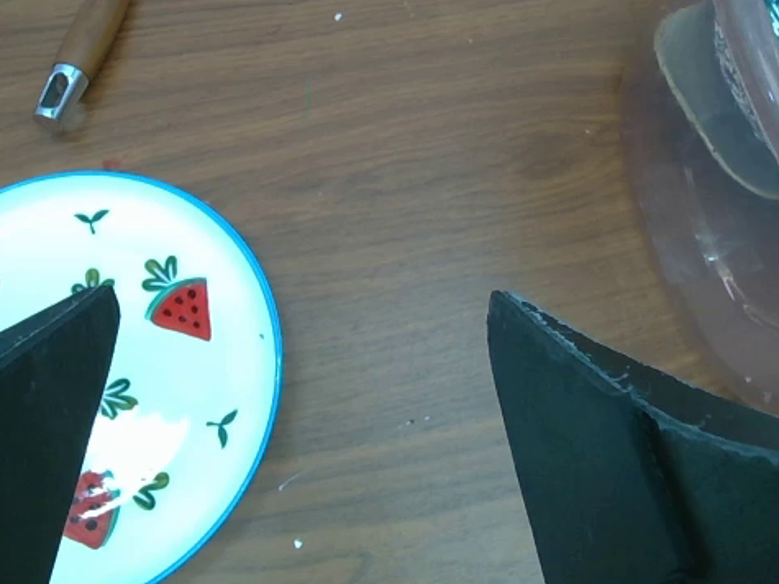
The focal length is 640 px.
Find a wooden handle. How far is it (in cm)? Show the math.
Pixel: (92, 30)
Opposite edges: (79, 13), (116, 30)
Size in the image = √((116 - 79)² + (30 - 13)²) = 41 px
Physical size ≈ 2.3 cm
Distance = focal length × physical size / size in the image = 640 × 2.3 / 41 = 35.9 cm
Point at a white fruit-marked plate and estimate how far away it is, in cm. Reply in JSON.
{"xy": [184, 424], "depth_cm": 29.9}
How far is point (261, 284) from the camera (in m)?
0.320
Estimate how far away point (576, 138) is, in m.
0.392
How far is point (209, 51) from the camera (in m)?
0.406
